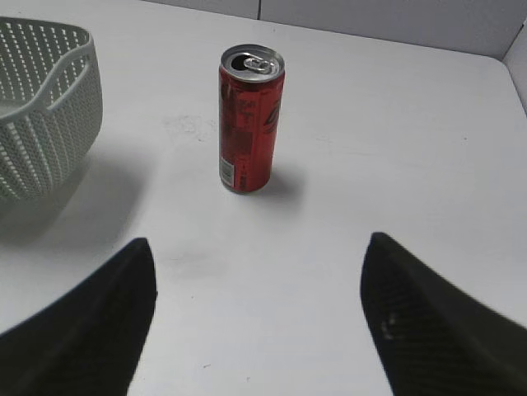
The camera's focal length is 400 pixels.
Operator: I'm about to grab the can. How wide is it? Answer in mm.
Robot: about 49mm
Operator: What is the longest dimension of the can? Answer in mm.
Robot: about 140mm
Operator: Can you measure the can seen at x=251, y=68 to the basket seen at x=50, y=82? Answer in mm.
Robot: about 145mm
